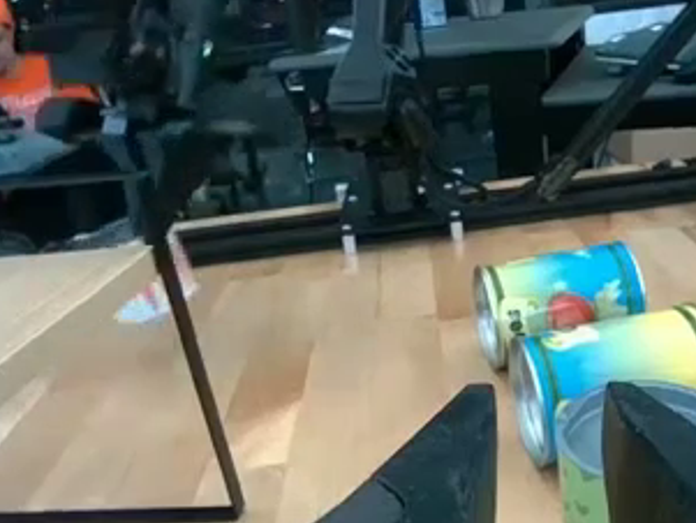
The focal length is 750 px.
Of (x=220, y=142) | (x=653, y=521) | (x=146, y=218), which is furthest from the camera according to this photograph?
(x=220, y=142)

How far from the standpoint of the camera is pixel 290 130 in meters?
0.514

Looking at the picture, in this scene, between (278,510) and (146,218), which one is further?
(278,510)

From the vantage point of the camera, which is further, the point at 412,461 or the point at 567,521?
the point at 567,521

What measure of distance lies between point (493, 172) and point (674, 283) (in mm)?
577

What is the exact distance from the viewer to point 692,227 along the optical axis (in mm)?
660

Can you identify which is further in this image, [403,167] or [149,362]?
[403,167]

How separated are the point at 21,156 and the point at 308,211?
4.994 feet

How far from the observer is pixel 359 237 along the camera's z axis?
75.6 cm

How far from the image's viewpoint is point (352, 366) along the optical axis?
20.69 inches

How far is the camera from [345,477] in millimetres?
403

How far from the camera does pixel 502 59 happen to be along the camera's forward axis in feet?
3.510

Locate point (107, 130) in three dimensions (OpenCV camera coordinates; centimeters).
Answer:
(-15.1, -8.4, 51.6)

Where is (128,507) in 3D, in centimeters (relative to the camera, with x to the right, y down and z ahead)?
(-11.4, 13.1, 41.8)

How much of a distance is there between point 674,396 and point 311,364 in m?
0.306

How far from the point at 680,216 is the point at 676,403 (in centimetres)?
48.5

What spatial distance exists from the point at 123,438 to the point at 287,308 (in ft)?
0.623

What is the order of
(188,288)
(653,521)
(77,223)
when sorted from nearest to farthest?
(653,521) → (188,288) → (77,223)

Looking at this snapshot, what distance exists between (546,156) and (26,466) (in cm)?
83.4

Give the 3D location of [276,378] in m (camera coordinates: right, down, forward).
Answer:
(-0.047, 0.080, 0.528)

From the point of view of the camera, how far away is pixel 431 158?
2.413 feet

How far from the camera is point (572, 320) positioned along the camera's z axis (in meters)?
0.447

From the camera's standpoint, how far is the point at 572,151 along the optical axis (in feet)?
2.382
